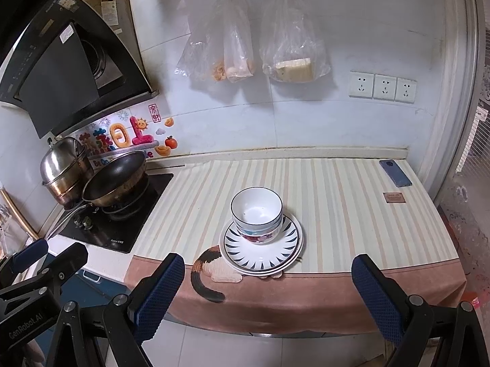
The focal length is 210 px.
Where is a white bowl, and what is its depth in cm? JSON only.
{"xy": [256, 208], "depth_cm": 49.6}
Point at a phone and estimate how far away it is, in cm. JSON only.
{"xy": [390, 165], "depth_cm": 68.6}
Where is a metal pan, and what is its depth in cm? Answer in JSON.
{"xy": [123, 173], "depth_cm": 70.6}
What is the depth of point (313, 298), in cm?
39.9
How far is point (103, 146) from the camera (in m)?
0.798
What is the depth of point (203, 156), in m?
0.812
